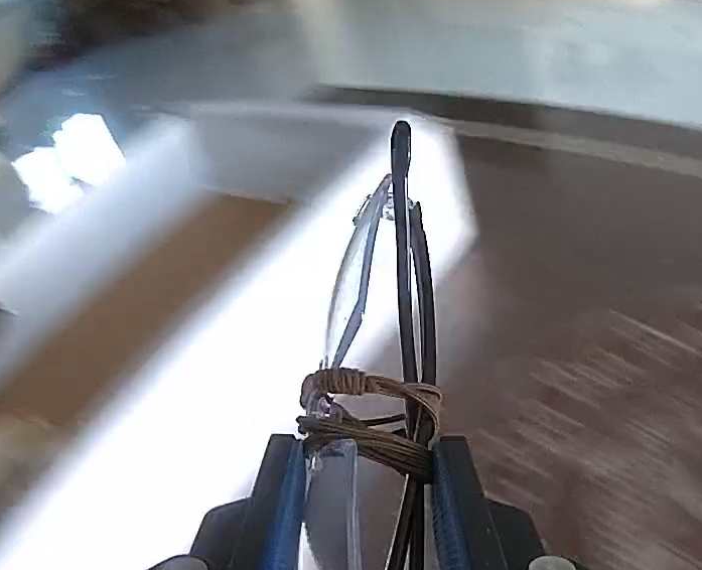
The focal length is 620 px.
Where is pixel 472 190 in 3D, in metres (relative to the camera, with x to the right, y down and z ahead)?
(0.106, -0.082, 0.532)

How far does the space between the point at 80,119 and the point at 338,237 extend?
129.40 inches

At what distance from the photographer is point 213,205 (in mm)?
648

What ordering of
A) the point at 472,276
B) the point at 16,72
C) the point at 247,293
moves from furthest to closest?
the point at 16,72
the point at 472,276
the point at 247,293

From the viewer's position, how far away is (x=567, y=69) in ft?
6.323

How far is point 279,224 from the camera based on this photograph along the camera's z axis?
577mm

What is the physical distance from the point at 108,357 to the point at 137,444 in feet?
0.718

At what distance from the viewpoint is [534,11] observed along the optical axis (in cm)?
242.5

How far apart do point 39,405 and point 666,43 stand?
221.2cm

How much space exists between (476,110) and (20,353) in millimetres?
535

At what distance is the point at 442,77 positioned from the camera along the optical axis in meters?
2.124

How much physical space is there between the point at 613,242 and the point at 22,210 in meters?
2.592

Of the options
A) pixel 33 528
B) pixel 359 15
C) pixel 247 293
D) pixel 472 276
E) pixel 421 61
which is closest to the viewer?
pixel 33 528

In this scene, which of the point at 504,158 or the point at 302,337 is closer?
the point at 302,337

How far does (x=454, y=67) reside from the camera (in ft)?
7.084

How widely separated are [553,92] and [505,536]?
1955 millimetres

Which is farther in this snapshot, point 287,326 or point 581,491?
point 287,326

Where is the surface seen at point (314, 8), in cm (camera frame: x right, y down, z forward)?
(-22.0, -164.6, 344.1)

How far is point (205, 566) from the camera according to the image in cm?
7.9

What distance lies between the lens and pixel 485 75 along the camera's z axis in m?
2.052

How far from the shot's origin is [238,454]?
0.366 meters

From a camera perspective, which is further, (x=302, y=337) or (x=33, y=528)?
(x=302, y=337)

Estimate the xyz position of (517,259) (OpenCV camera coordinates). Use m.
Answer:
(0.122, -0.019, 0.446)
